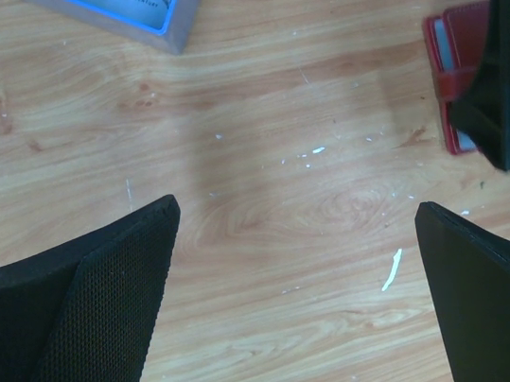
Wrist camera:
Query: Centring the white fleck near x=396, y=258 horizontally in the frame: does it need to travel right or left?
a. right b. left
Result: b.
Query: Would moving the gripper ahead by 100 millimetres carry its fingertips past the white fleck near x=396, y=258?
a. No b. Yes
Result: b.
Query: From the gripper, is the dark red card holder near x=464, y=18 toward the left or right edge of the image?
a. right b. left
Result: a.
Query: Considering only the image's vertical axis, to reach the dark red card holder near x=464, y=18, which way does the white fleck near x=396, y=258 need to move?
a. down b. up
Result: b.
